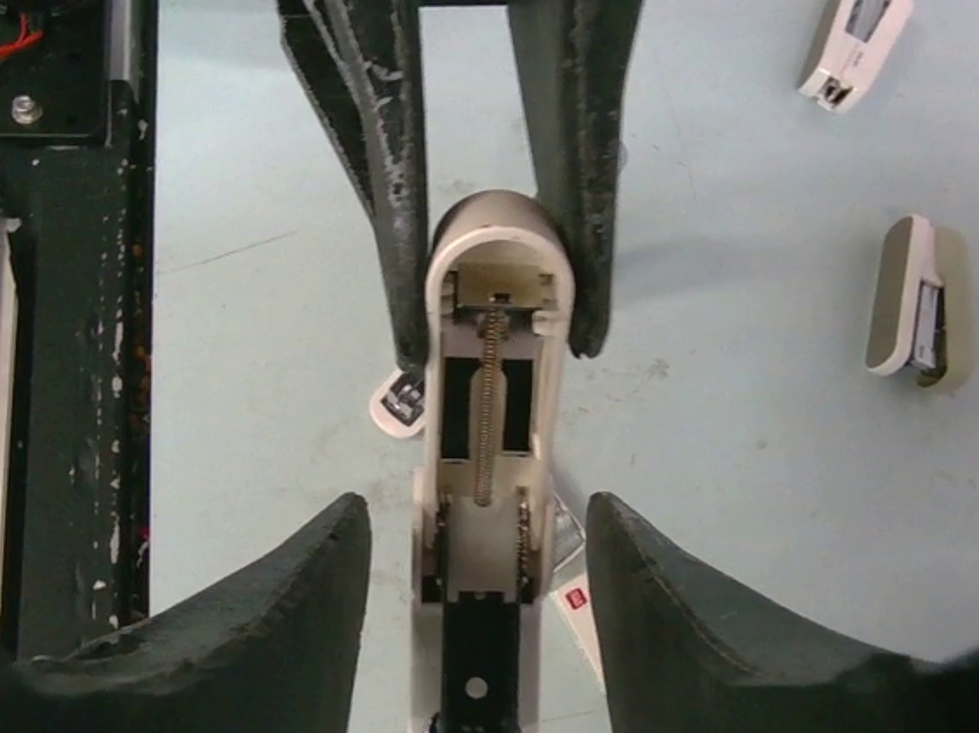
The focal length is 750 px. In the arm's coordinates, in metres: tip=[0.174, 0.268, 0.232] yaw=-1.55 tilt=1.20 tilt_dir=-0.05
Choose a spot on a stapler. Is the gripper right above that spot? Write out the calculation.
Stapler: pixel (486, 520)
Spot straight below the gripper: (473, 507)
Gap right in the image ≈ 0.000 m
Gap up in the image ≈ -0.005 m
Image right, in the arm's axes = (cos(yaw), sin(yaw)) = (cos(-1.55), sin(-1.55)) = (0.021, -1.000)
Image up, in the arm's axes = (-sin(yaw), cos(yaw)) = (1.000, 0.021)
Move = gap right × image right + gap up × image up = 0.000 × (0.021, -1.000) + (-0.005) × (1.000, 0.021) = (-0.005, 0.000) m
New position = tip + move = (0.174, 0.268) + (-0.005, 0.000) = (0.169, 0.268) m
Distance to move = √((-0.005)² + 0.000²) = 0.005 m
Lined up (within 0.02 m)? 0.005 < 0.02, so yes
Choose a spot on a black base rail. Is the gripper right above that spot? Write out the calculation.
Black base rail: pixel (63, 313)
Spot straight below the gripper: (473, 507)
Gap right in the image ≈ -0.168 m
Gap up in the image ≈ 0.134 m
Image right, in the arm's axes = (cos(yaw), sin(yaw)) = (cos(-1.55), sin(-1.55)) = (0.021, -1.000)
Image up, in the arm's axes = (-sin(yaw), cos(yaw)) = (1.000, 0.021)
Move = gap right × image right + gap up × image up = -0.168 × (0.021, -1.000) + 0.134 × (1.000, 0.021) = (0.130, 0.171) m
New position = tip + move = (0.174, 0.268) + (0.130, 0.171) = (0.304, 0.439) m
Distance to move = √(0.130² + 0.171²) = 0.215 m
Lined up (within 0.02 m)? 0.215 ≥ 0.02, so no
